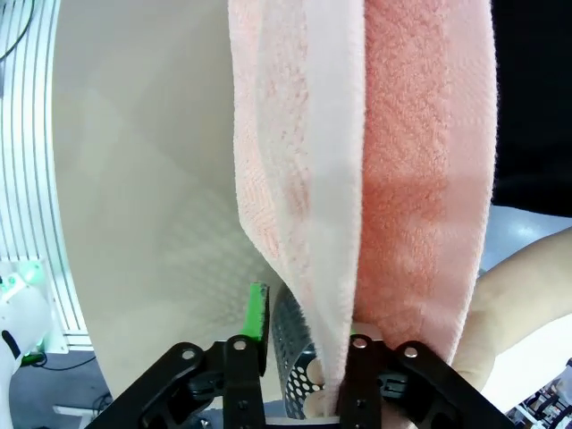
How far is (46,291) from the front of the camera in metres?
0.572

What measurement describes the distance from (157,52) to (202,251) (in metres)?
0.318

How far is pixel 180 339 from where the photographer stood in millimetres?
530

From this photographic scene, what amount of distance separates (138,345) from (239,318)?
0.647 feet

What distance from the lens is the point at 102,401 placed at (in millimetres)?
1504

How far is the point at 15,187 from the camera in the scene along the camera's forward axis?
1.687 ft

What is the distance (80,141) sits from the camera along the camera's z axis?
415mm

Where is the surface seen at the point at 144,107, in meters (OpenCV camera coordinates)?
(-0.210, -0.166, 0.428)

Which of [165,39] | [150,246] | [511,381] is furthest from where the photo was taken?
[511,381]

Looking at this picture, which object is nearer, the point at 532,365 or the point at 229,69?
the point at 229,69

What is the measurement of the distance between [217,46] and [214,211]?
25.3 cm

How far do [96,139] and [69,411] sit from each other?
6.613 feet

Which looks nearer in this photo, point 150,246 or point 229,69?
point 229,69

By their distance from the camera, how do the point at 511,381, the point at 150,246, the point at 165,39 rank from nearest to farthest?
the point at 165,39, the point at 150,246, the point at 511,381

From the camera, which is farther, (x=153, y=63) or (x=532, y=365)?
(x=532, y=365)

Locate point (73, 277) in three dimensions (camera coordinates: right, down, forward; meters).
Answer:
(-0.359, 0.097, 0.458)

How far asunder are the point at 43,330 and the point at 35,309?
5.7 centimetres

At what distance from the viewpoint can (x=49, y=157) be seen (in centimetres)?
52.2

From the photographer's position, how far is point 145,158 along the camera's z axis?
0.447 m

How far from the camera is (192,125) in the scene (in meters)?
0.452

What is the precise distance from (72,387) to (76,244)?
5.508 feet

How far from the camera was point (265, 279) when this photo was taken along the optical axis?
1.771 ft

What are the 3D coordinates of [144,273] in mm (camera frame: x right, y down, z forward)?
(-232, 87, 488)
